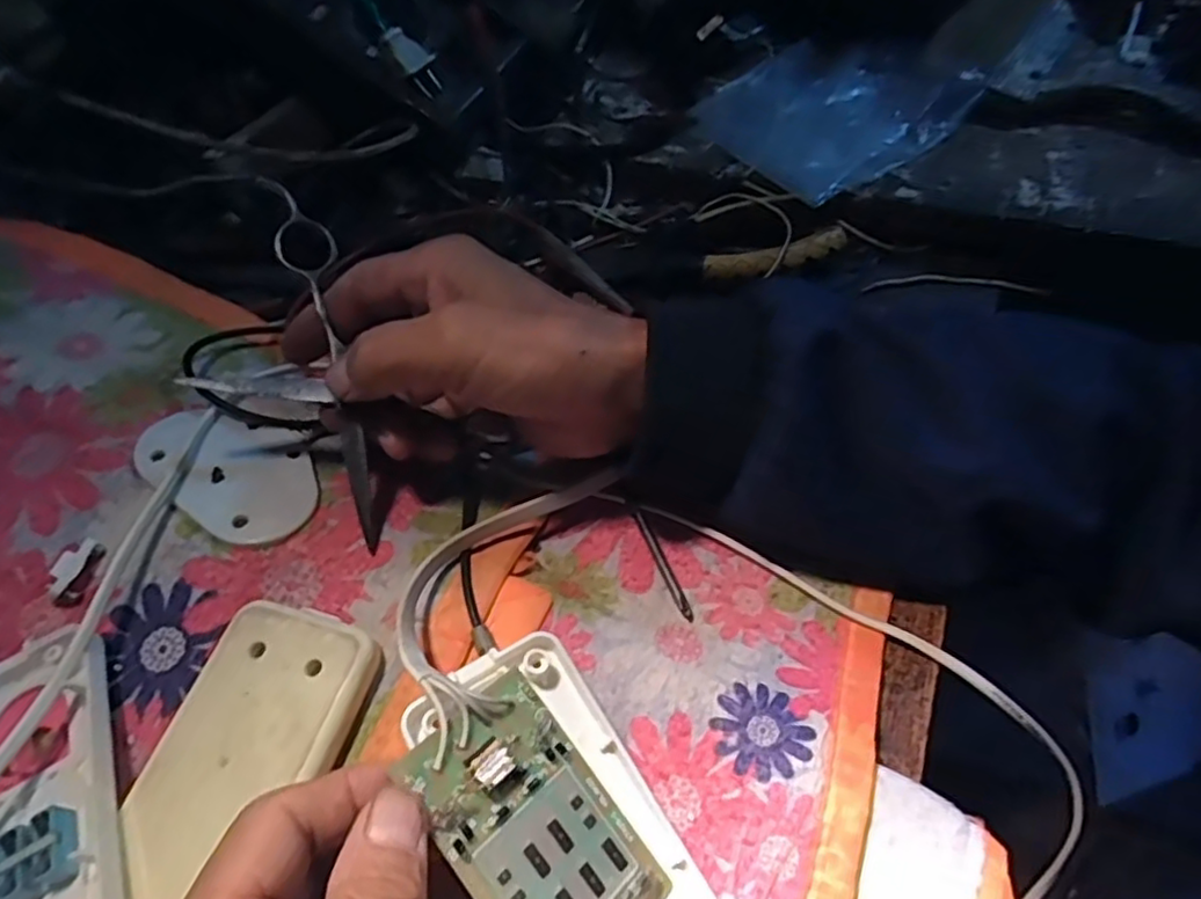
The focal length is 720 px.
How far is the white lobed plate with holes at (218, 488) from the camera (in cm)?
30.1
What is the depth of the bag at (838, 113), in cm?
44.3
